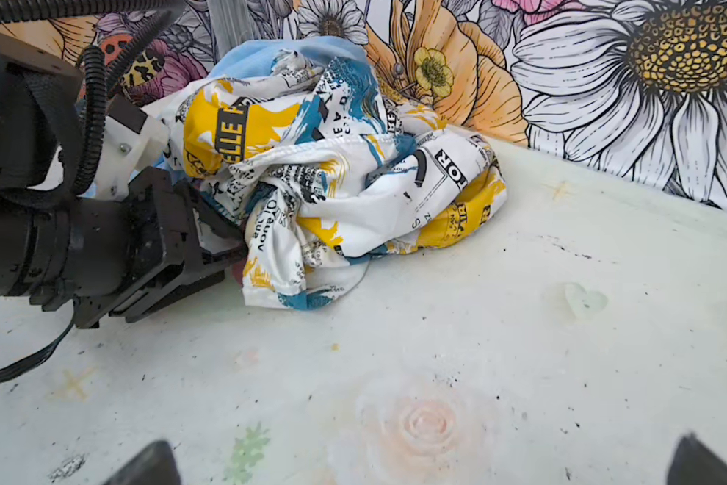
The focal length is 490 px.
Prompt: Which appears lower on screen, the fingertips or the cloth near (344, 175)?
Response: the fingertips

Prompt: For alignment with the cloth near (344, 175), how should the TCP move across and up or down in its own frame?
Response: left: 0.051 m, down: 0.067 m

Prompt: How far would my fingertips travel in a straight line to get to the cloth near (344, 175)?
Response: 0.271 m

